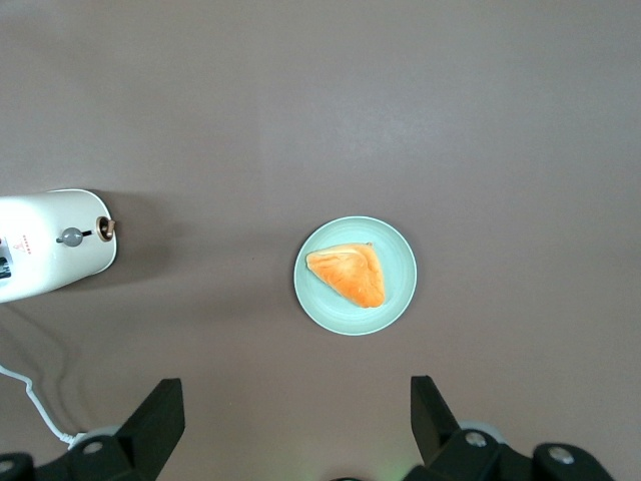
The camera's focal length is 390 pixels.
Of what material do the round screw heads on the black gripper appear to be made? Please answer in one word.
Metal
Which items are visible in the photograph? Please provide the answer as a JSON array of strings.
["round plate", "piece of bread", "white appliance", "white cable", "black gripper fingers"]
camera to the spot at pixel (619, 367) distance pls
693 mm
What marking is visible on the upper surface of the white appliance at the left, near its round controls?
Small red printed characters
quick check: the spot at pixel (553, 348) or the toaster button near (71, 235) closer to cam?
the toaster button near (71, 235)
What distance is the spot at pixel (337, 136) from the camera at?
610 mm
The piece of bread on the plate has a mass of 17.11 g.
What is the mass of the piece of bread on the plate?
The piece of bread has a mass of 17.11 g.
Camera distance of the spot at pixel (559, 265)?
658 mm
